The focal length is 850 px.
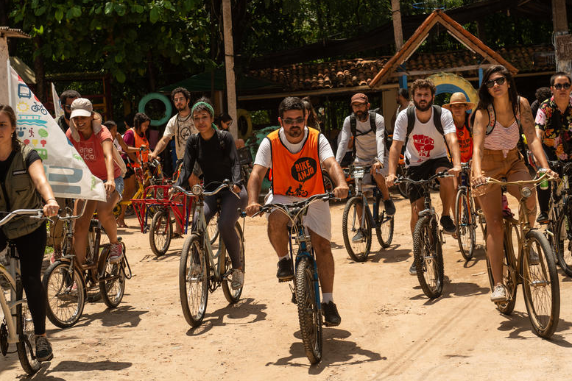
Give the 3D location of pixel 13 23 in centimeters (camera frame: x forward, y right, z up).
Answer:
(2403, -766, 469)

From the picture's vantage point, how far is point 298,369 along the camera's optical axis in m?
6.10

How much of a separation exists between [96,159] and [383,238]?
167 inches

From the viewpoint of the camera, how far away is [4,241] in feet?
19.5

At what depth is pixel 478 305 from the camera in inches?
294

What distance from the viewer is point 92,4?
1940 centimetres

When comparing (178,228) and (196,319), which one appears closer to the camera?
(196,319)

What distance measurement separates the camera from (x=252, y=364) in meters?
6.35

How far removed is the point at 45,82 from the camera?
945 inches

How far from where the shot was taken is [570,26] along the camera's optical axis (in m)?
28.0

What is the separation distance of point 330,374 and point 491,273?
1.77 meters

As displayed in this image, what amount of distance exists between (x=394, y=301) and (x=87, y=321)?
2885 millimetres

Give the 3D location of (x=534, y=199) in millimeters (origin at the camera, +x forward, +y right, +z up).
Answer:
(8159, 2406, -90)

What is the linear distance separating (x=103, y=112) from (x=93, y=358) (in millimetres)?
16190

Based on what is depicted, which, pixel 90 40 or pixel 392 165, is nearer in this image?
pixel 392 165

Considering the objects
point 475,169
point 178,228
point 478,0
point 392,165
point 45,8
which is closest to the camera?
point 475,169

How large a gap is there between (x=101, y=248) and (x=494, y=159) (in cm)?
381

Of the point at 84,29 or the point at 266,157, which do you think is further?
the point at 84,29

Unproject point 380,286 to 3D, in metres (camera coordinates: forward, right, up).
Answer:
(8.68, 0.97, -0.98)

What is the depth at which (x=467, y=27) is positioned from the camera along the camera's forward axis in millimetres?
30456

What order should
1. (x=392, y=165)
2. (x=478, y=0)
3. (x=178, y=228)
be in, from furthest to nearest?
1. (x=478, y=0)
2. (x=178, y=228)
3. (x=392, y=165)

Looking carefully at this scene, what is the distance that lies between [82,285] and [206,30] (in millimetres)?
15302

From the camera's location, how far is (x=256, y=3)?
2511cm
